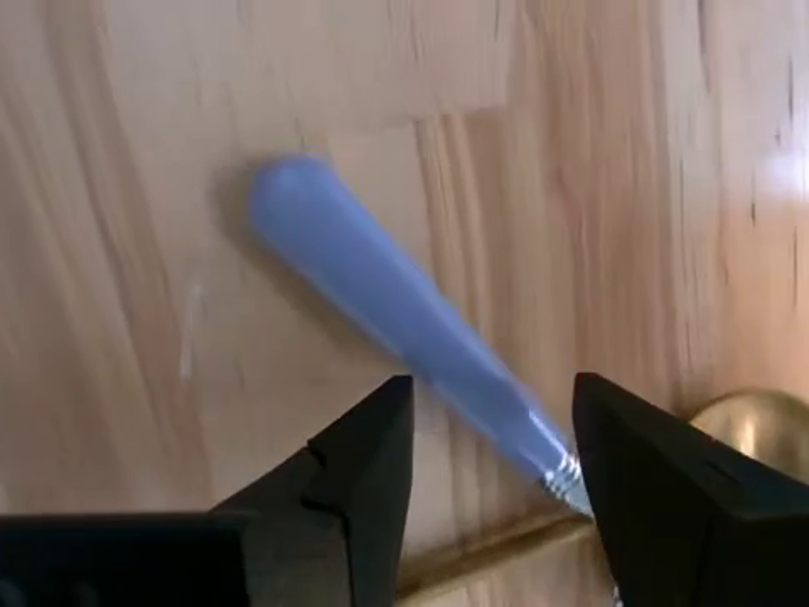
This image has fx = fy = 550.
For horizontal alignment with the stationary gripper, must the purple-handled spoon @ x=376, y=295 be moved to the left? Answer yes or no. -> No.
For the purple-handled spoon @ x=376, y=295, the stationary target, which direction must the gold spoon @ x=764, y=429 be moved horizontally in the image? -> left
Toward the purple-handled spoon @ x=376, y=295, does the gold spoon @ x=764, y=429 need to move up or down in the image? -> up
